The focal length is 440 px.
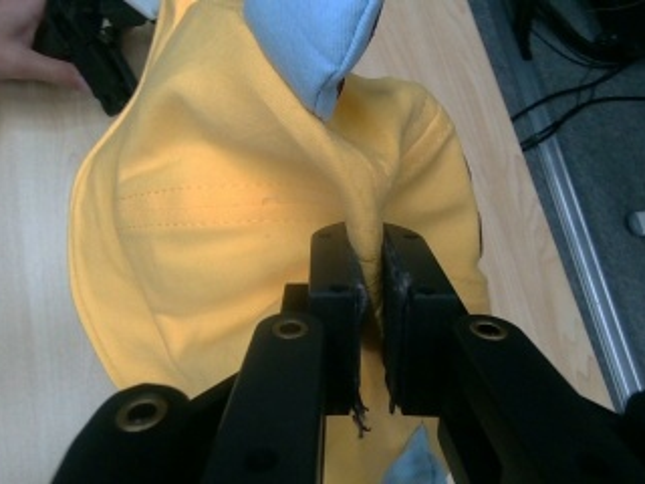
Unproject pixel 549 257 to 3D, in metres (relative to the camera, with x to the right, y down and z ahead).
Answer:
(0.251, 0.017, 0.486)

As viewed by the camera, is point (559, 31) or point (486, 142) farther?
point (559, 31)

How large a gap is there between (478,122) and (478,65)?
0.079m

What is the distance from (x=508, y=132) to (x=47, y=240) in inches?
19.50

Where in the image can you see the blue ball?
[313, 39]

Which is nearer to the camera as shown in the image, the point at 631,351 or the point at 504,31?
the point at 631,351

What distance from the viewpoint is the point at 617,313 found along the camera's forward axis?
4.005 feet

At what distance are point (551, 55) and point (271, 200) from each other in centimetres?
160.1

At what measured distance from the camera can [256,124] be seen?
116mm

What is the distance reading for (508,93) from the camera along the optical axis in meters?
1.338

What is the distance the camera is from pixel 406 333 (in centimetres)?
8.0

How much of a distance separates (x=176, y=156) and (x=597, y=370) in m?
0.494

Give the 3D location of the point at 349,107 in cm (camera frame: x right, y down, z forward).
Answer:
(0.8, -3.9, 12.7)

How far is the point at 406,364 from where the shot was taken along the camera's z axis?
0.081 meters

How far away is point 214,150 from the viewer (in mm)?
136

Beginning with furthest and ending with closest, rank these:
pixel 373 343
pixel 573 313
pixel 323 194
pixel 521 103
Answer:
pixel 521 103 → pixel 573 313 → pixel 323 194 → pixel 373 343

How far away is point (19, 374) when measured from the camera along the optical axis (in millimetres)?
343

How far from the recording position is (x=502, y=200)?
490mm
